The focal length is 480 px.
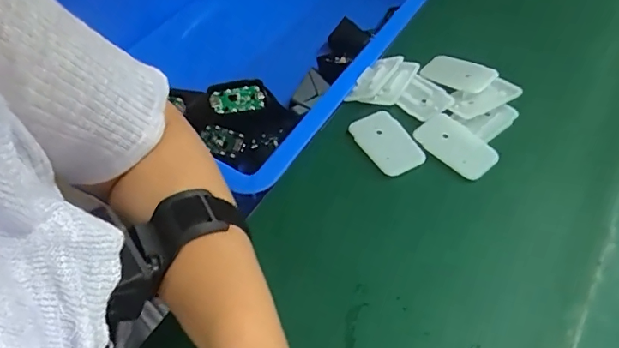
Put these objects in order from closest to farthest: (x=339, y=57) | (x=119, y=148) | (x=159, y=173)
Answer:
1. (x=119, y=148)
2. (x=159, y=173)
3. (x=339, y=57)

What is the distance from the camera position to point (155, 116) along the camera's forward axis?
307mm

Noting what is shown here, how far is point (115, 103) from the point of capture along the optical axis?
27.6cm

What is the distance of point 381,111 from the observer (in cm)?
44.0

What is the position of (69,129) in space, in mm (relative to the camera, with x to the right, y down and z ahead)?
(-127, -23, 253)

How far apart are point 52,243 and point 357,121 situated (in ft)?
0.95

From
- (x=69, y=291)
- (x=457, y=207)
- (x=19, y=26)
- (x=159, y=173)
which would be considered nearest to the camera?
(x=69, y=291)

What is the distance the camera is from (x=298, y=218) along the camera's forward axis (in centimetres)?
40.2

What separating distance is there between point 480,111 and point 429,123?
47 millimetres

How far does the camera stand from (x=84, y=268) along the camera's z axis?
0.20m

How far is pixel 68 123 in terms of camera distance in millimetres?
250

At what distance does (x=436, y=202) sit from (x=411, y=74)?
0.14 metres

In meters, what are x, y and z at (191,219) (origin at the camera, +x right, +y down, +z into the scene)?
(-0.068, 0.027, 0.277)

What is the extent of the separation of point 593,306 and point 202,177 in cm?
28.6

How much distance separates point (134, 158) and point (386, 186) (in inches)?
7.90

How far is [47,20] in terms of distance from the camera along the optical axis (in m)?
0.24

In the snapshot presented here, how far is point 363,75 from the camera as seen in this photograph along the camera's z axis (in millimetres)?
470

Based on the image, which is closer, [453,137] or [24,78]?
[24,78]

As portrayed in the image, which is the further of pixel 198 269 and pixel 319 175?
pixel 319 175

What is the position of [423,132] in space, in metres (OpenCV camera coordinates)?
(0.100, -0.037, 0.421)

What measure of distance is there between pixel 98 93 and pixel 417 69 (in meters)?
0.30

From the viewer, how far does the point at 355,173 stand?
41.2 centimetres

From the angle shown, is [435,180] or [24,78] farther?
[435,180]
